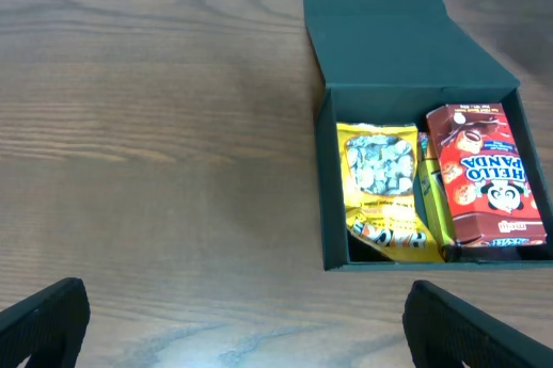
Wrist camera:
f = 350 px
**Question:** Width across the red biscuit carton @ (492, 207), please. Measure in inches.
**Answer:** 2.8

**Question:** What's your best estimate of how long the red biscuit carton @ (492, 207) is (inches)?
**Answer:** 5.7

**Question:** Which one is closer up, the red biscuit carton @ (492, 207) or the yellow candy bag @ (379, 148)?
**Answer:** red biscuit carton

